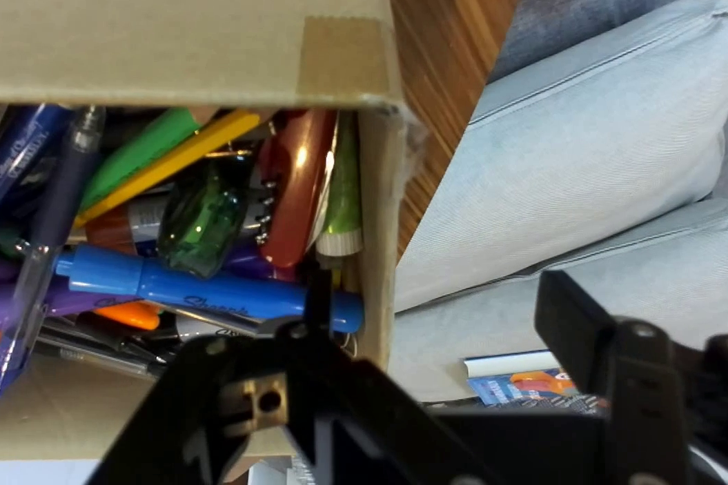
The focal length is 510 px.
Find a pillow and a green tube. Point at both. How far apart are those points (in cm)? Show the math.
Pillow: pixel (586, 154), depth ~ 61.2 cm
Green tube: pixel (176, 125), depth ~ 15.0 cm
Difference in the image plane ~ 35.0 cm
Depth difference = 61.2 - 15.0 = 46.2 cm
Distance = sqrt(difference in the image plane**2 + depth difference**2) = sqrt(35.0**2 + 46.2**2) = 58.0 cm
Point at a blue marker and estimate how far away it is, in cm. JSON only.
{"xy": [105, 272], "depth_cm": 18.6}
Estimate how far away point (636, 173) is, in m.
0.629
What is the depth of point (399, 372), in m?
0.892
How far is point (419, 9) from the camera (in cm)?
19.2
